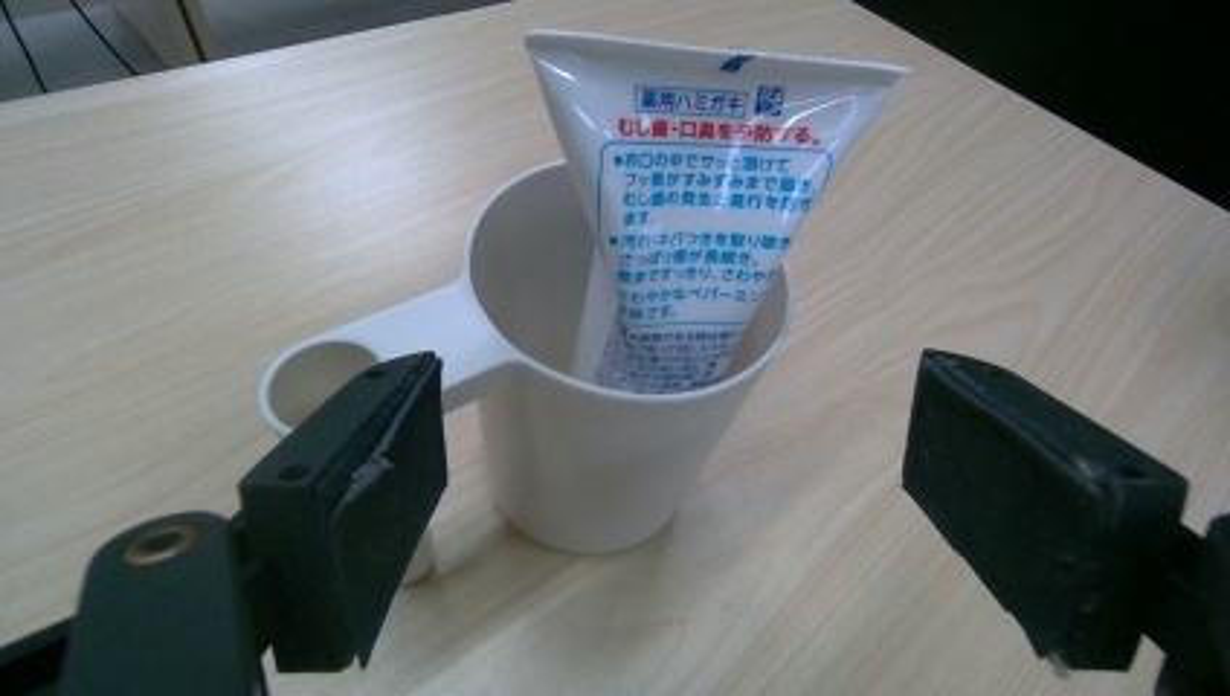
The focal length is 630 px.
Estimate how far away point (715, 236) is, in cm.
11.2
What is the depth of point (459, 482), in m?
0.207
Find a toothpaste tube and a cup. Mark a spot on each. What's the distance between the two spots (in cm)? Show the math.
Toothpaste tube: at (706, 134), depth ≈ 10.6 cm
Cup: at (596, 450), depth ≈ 13.9 cm
Gap in the image plane ≈ 6.2 cm
Depth gap = 13.9 - 10.6 = 3.3 cm
Distance = √(gap in the image plane² + depth gap²) = √(6.2² + 3.3²) = 7.0 cm
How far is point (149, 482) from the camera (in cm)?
19.3
